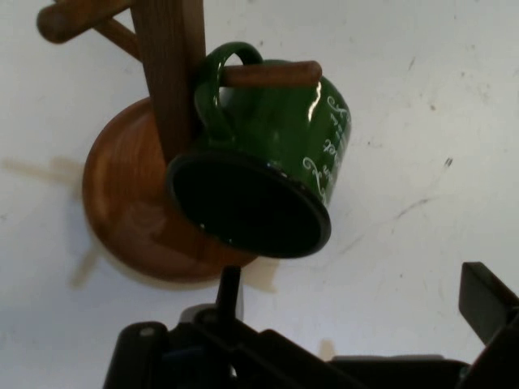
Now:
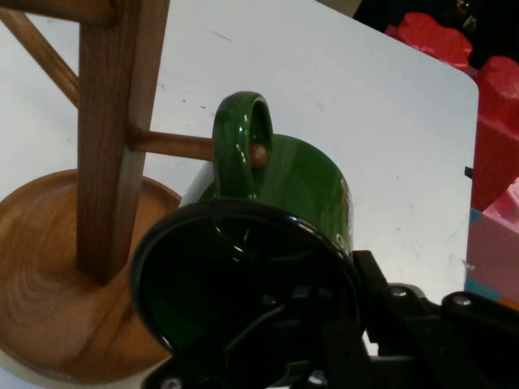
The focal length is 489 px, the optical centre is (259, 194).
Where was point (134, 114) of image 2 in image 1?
[192, 60]
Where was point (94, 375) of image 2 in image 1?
[213, 275]
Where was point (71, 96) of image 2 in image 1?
[131, 52]
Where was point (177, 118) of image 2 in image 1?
[218, 20]
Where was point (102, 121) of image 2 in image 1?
[166, 72]
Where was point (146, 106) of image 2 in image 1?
[200, 48]
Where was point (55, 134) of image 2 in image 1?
[113, 68]
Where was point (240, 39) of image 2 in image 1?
out of view
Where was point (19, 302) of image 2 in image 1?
[136, 229]
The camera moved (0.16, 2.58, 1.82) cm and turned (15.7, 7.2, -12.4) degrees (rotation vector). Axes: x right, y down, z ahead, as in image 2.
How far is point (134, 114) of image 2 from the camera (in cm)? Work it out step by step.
In image 1: (192, 60)
Lens distortion: small
Without the rotation = (192, 60) rotated by (-15.7, -7.2, 12.4) degrees = (148, 177)
Disparity in y = 177 - 114 = 63 px
Pixels from centre = 177 - 194 = -17 px
Depth = (focal length * move down - pixels from centre * move ahead) / disparity = (489 * 2.58 - (-17) * 1.82) / 63 = (1261.62 - (-30.94)) / 63 = 1292.56 / 63 = 20.5 cm
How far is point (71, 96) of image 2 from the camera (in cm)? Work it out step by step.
In image 1: (131, 52)
Lens distortion: small
Without the rotation = (131, 52) rotated by (-15.7, -7.2, 12.4) degrees = (90, 156)
Disparity in y = 156 - 96 = 60 px
Pixels from centre = 156 - 194 = -38 px
Depth = (focal length * move down - pixels from centre * move ahead) / disparity = (489 * 2.58 - (-38) * 1.82) / 60 = (1261.62 - (-69.16)) / 60 = 1330.78 / 60 = 22.2 cm
